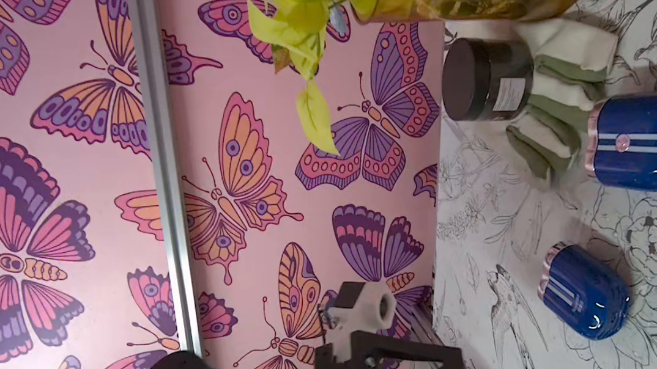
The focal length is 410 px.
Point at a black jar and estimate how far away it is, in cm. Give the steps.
Location: (488, 66)
Edge pixels: (442, 79), (531, 79)
Size in the image = 531 - 442 = 89 px
Actual size ≈ 8.2 cm
Distance = focal length · actual size / size in the image = 410 · 8.2 / 89 = 37.8 cm
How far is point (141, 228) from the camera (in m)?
0.622
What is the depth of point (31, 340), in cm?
62.9
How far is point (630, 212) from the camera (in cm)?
29.5
